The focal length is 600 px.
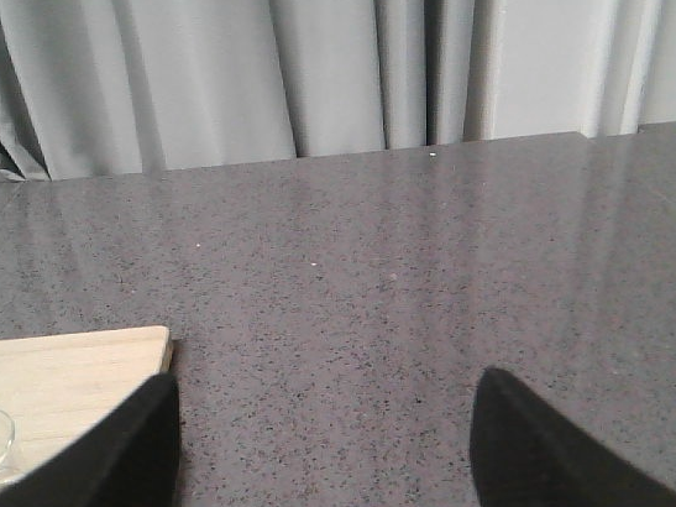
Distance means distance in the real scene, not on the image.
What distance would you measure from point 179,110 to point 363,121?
219mm

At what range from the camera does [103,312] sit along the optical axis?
0.488 m

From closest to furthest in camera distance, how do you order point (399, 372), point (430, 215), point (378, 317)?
1. point (399, 372)
2. point (378, 317)
3. point (430, 215)

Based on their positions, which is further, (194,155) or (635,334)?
(194,155)

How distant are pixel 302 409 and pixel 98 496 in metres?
0.318

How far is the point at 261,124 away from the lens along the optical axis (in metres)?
0.718

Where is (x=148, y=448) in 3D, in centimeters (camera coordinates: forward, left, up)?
(9.2, 2.9, -2.9)

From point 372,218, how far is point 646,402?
0.299 meters

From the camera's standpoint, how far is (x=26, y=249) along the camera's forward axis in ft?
1.912

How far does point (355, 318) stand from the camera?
0.462m

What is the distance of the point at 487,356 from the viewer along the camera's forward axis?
41.7 centimetres

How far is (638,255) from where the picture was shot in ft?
1.689

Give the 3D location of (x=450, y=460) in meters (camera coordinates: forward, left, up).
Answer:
(0.347, -0.064, -0.117)

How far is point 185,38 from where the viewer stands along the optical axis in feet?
2.180

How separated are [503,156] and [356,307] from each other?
333 mm

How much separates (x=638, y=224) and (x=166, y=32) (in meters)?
0.523

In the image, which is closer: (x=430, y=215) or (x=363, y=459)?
(x=363, y=459)

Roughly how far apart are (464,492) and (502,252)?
25.2 cm

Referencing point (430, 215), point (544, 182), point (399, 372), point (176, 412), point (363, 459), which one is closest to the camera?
point (176, 412)

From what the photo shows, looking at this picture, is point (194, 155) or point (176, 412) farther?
point (194, 155)

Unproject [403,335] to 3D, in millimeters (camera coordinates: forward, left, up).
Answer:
(442, -48, -60)

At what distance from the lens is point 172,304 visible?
1.612 ft

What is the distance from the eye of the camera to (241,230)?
23.26 inches
